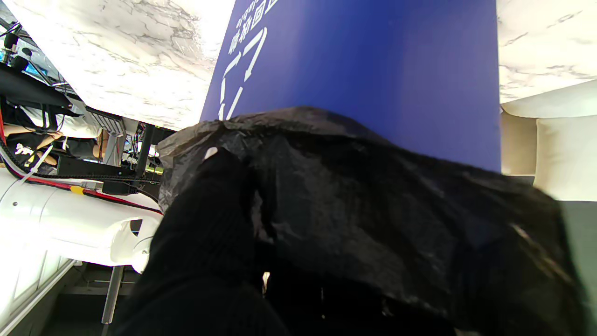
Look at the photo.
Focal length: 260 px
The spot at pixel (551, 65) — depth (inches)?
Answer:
11.9 inches
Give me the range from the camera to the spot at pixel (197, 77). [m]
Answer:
0.491 meters
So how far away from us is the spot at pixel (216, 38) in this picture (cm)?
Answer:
36.5 centimeters
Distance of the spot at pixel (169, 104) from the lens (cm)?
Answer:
66.7 centimeters
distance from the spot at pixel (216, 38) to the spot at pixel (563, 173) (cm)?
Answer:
59.1 centimeters
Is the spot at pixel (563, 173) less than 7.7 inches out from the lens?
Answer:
no
